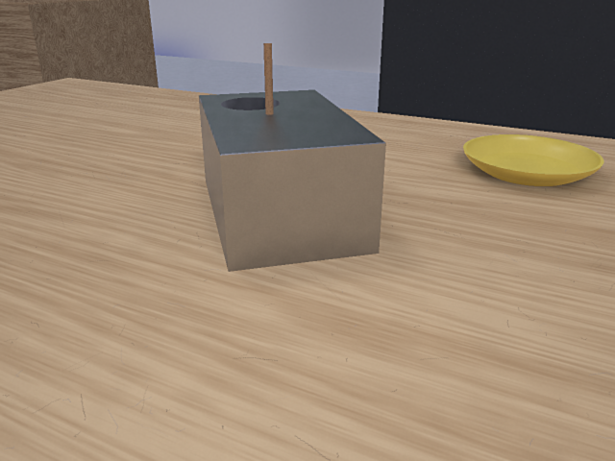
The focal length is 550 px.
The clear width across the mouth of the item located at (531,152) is 4.2 inches.
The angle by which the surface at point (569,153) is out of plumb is 47 deg.
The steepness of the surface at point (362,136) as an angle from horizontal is 0 deg.
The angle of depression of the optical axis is 26 deg.
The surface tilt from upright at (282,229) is 0 deg.
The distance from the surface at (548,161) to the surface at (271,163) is 11.9 inches.
